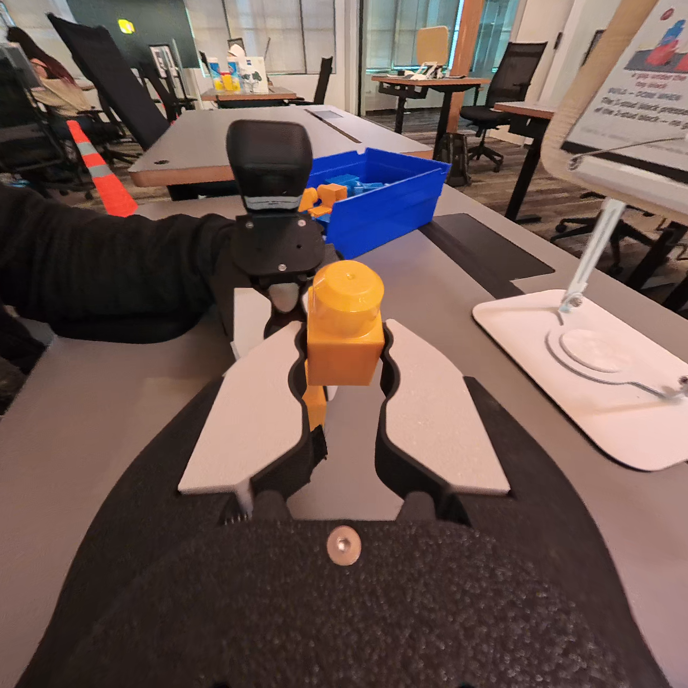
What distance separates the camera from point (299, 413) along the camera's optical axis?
0.08 meters

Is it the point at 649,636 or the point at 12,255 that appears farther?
the point at 12,255

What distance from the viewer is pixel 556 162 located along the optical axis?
11.51 inches

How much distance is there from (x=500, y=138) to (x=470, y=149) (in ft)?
5.86

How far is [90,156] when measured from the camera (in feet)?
5.85

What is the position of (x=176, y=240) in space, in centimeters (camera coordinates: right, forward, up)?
(-17.6, 30.4, 10.9)

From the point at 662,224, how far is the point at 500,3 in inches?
183.74

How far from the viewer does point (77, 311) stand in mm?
326

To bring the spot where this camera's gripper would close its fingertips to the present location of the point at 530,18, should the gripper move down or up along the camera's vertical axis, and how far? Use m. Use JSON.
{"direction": "up", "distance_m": 4.411}

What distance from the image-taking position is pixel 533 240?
1.707 feet

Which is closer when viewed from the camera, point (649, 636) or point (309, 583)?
point (309, 583)

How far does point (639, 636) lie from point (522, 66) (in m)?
4.56

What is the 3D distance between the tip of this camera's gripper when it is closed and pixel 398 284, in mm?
301

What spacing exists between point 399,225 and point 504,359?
31.0cm

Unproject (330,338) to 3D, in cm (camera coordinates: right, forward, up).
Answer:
(-0.5, 11.1, 0.2)

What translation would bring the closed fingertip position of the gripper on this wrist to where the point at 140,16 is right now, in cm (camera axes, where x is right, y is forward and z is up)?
(-306.7, 420.2, 492.6)

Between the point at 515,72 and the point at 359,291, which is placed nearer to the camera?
the point at 359,291

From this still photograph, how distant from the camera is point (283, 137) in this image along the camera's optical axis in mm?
149

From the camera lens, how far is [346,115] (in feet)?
4.19

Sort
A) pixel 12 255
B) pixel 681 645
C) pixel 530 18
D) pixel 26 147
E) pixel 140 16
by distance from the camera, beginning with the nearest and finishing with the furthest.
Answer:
pixel 681 645 → pixel 12 255 → pixel 26 147 → pixel 530 18 → pixel 140 16

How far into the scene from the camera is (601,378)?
0.28 metres

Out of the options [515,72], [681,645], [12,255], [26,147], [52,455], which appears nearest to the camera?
[681,645]

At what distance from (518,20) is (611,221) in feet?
20.39

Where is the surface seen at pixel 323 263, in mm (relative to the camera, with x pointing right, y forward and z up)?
(-16, 230, 64)

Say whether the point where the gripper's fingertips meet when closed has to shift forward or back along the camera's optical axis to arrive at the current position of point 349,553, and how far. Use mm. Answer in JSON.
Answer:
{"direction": "back", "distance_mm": 92}

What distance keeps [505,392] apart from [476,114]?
4.08m

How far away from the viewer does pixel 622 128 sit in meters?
0.24
